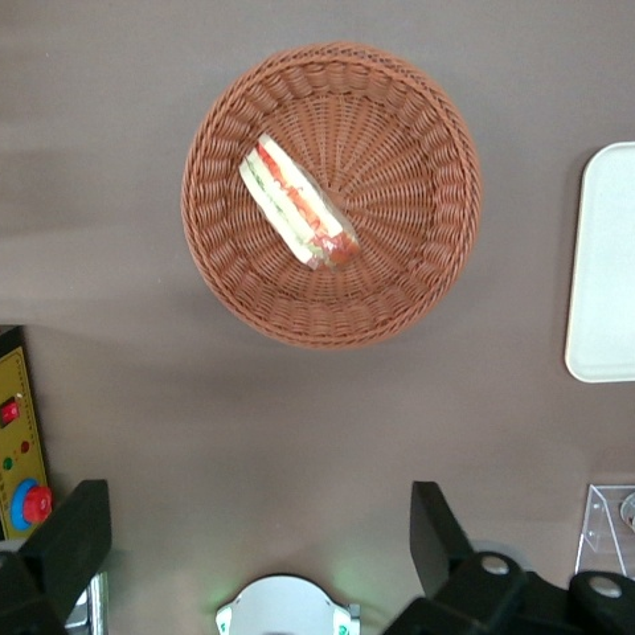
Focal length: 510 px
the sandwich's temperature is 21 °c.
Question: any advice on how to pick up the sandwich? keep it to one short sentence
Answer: grip it gently around the middle so it doesn't get squashed.

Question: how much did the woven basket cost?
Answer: can't tell from the photo

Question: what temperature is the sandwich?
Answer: 21 °c

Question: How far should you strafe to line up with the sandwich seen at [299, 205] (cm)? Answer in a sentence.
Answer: I need to move sideways to line up with the sandwich seen at [299, 205], and the move is 1.1cm to the right.

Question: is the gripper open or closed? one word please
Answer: open

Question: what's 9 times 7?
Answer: it's 63

